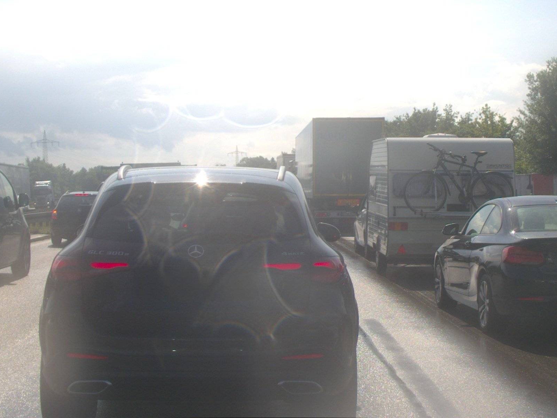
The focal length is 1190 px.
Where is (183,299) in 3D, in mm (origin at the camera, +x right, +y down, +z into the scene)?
(-517, 487, 6478)

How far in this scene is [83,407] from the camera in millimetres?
6364

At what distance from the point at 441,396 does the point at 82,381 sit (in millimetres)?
3436

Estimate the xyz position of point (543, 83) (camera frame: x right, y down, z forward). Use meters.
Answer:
(14.26, -6.71, 64.44)

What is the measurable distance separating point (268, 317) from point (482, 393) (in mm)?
3188

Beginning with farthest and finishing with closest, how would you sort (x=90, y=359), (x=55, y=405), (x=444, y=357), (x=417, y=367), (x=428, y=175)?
(x=428, y=175), (x=444, y=357), (x=417, y=367), (x=55, y=405), (x=90, y=359)

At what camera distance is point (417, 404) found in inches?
336

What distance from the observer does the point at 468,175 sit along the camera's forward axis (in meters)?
19.5

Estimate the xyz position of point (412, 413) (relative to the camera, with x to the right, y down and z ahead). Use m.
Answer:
(0.90, 1.37, 8.06)

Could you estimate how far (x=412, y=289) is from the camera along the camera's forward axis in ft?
64.9

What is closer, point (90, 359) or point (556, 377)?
point (90, 359)

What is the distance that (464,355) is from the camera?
1080 centimetres

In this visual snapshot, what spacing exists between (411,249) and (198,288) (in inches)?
532

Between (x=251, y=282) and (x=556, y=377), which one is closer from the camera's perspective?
(x=251, y=282)

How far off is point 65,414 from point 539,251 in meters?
6.12

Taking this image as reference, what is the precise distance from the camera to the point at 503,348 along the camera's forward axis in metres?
11.7

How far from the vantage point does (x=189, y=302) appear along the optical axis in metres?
6.34

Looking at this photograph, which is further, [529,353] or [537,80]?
[537,80]

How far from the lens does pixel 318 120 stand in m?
41.8

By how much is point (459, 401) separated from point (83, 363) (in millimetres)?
3270

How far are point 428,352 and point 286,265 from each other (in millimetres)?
5119

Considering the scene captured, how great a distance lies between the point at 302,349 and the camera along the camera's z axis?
20.9 ft

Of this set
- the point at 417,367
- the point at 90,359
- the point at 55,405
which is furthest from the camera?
the point at 417,367
